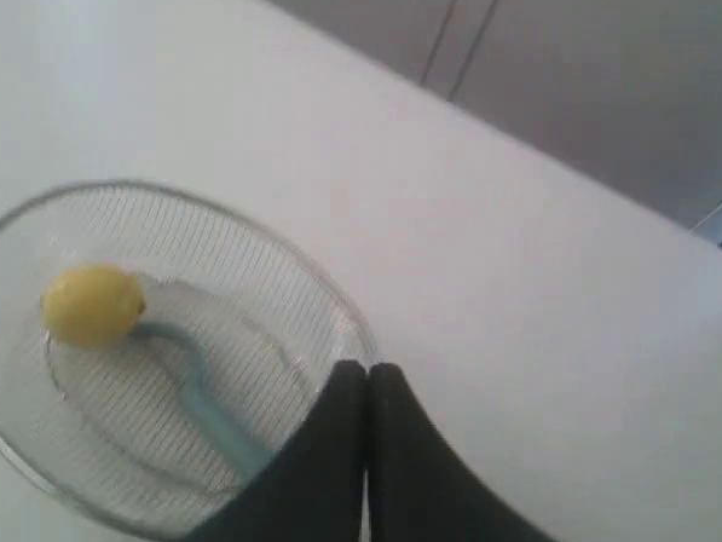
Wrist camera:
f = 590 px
Estimate the real-world distance between the point at (495, 10) and the point at (258, 223). Give it in meters. Format: JSON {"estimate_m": 0.377}
Depth estimate for the point at (342, 26), please. Give it in meters. Format: JSON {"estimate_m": 0.745}
Given the point at (121, 162) and the point at (627, 153), return the one closer to the camera. Format: JSON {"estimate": "point at (121, 162)"}
From the camera, how far is the point at (665, 6) in meters? Format: JSON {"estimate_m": 0.559}
